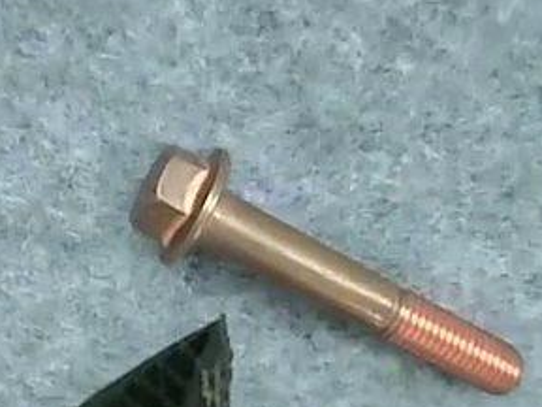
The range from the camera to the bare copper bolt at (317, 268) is 14 cm.
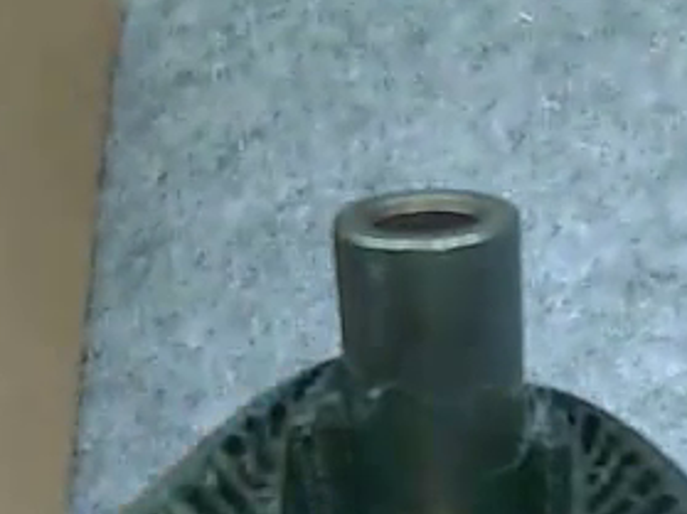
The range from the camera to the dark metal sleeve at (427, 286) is 10 cm.
